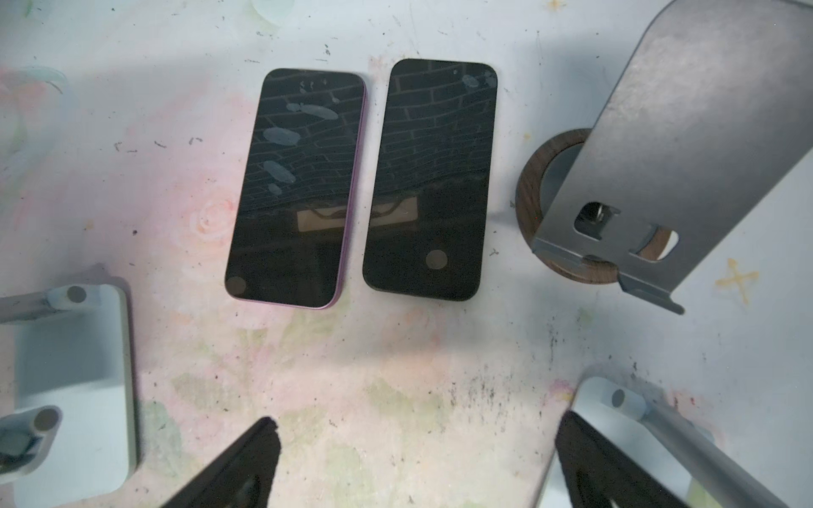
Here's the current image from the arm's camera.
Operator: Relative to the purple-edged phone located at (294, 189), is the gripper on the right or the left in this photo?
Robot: right
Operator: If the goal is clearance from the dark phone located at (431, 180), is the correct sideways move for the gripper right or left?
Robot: left
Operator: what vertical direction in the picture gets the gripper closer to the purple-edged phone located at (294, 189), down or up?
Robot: up
